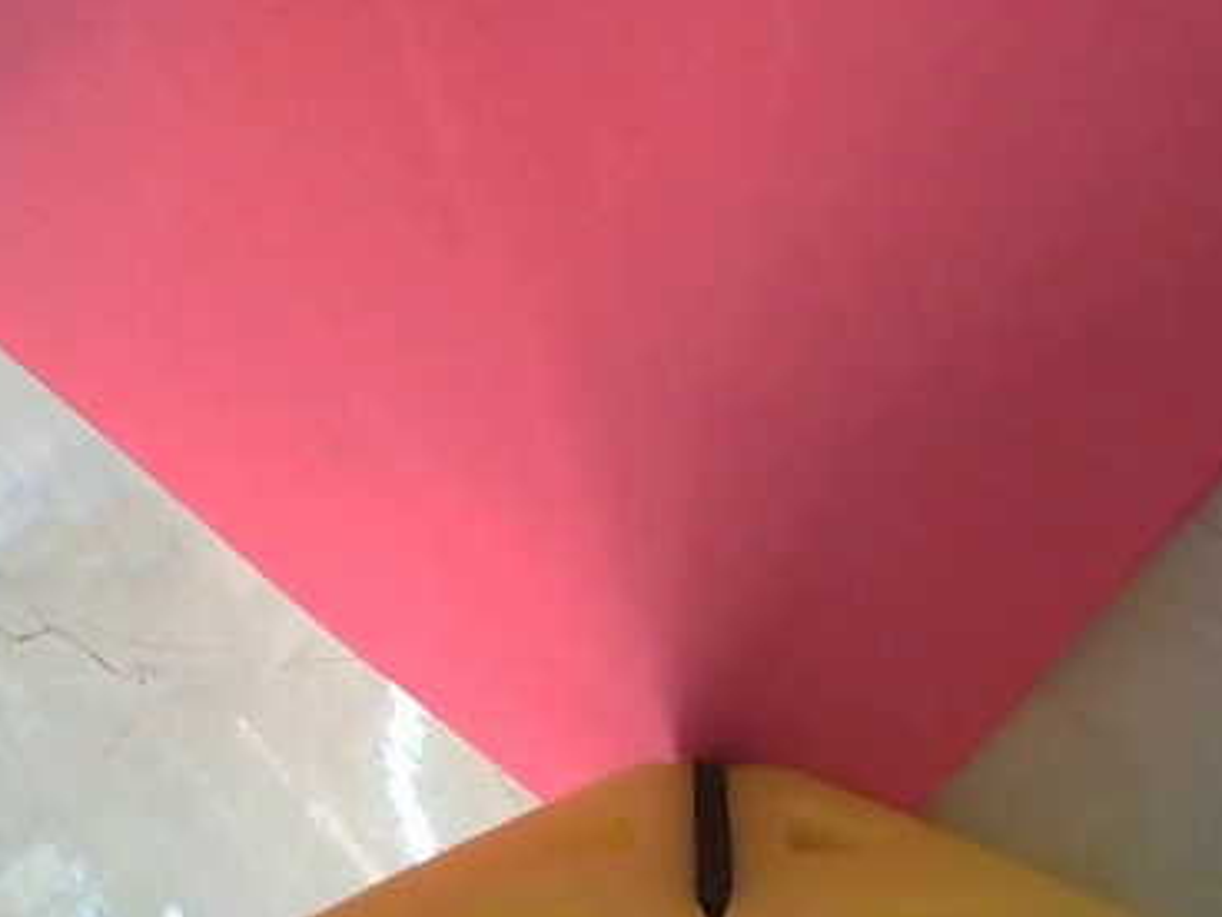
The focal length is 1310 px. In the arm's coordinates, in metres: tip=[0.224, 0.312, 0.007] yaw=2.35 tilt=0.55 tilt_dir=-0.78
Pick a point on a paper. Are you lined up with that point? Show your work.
Paper: pixel (689, 104)
Where the gripper would land: (730, 820)
Offset right in the picture ≈ -0.002 m
Offset up in the picture ≈ 0.054 m
Picture right, in the arm's axes = (cos(yaw), sin(yaw)) = (cos(2.35), sin(2.35)) = (-0.703, 0.711)
Picture up, in the arm's axes = (-sin(yaw), cos(yaw)) = (-0.711, -0.703)
Move = offset right × picture right + offset up × picture up = -0.002 × (-0.703, 0.711) + 0.054 × (-0.711, -0.703) = (-0.037, -0.039) m
Goal = tip + move = (0.224, 0.312) + (-0.037, -0.039) = (0.187, 0.273) m
Length of the move = √((-0.037)² + (-0.039)²) = 0.054 m
Lined up (within 0.02 m)? 0.054 ≥ 0.02, so no
